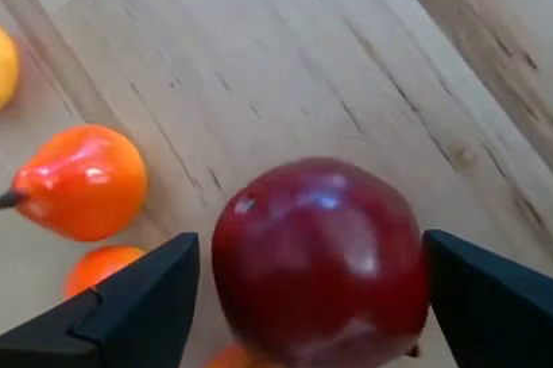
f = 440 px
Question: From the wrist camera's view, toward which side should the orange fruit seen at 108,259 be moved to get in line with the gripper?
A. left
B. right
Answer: B

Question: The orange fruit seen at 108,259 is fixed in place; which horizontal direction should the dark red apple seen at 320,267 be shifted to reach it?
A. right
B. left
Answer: B

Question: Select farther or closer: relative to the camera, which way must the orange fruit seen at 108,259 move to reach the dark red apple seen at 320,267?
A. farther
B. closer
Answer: B

